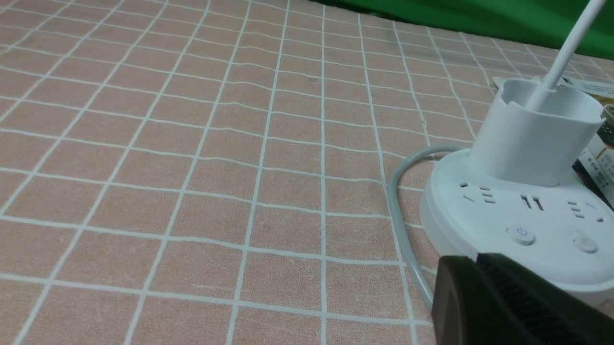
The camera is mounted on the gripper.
the depth at the point at (x=76, y=74)? Answer in a sentence.
The camera is 396 millimetres from the point at (x=76, y=74).
The point at (x=305, y=46) or the point at (x=401, y=319): which one is nearer the camera? Tell me briefly.
the point at (x=401, y=319)
how far is it the point at (x=242, y=232) to the point at (x=401, y=319)
Answer in a sentence.
It's about 111 millimetres.
The point at (x=242, y=232) is how far from the camera? Tell me briefly.
Approximately 280 millimetres.
Looking at this photo, what's the depth of the point at (x=579, y=241)? Tell me briefly.
Depth: 269 millimetres.
